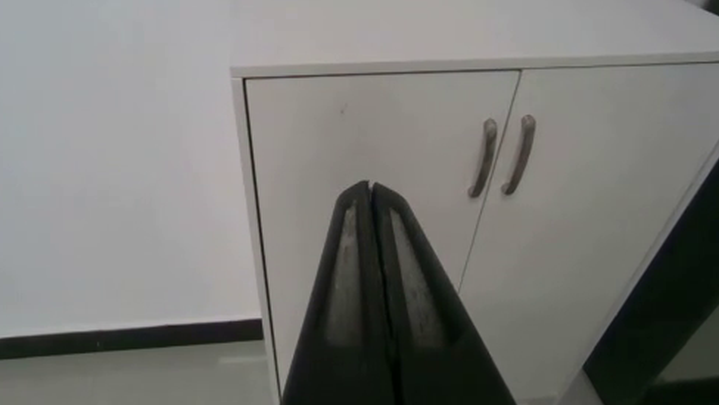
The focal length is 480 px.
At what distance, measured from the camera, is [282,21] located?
0.51 m

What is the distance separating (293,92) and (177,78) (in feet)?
1.22

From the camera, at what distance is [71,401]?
1.00 m

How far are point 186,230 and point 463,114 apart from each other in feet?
2.03

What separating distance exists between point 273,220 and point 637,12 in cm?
47.7

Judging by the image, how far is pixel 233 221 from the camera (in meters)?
0.91

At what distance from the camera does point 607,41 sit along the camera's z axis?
0.50 meters

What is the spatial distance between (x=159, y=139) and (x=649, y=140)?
68.3 centimetres

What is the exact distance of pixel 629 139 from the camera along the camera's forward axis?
21.55 inches

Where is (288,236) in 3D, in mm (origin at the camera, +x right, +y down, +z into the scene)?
(-81, 38, 540)

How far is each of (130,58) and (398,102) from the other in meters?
0.45

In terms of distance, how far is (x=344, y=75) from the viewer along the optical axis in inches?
17.04

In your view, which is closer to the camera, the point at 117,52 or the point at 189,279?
the point at 117,52

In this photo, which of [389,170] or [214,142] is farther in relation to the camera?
[214,142]

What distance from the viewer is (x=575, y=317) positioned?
0.76 meters

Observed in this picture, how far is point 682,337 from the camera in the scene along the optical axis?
838mm

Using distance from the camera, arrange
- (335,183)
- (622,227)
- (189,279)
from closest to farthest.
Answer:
(335,183)
(622,227)
(189,279)

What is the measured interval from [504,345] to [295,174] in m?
0.49

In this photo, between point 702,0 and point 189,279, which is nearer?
point 702,0

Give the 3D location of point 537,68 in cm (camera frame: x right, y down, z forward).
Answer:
(16.7, -12.6, 47.2)

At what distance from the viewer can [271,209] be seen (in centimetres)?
50.9

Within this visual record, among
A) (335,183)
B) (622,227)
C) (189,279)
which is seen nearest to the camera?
(335,183)

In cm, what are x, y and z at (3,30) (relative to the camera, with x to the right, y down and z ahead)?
(-49.0, -23.7, 64.5)
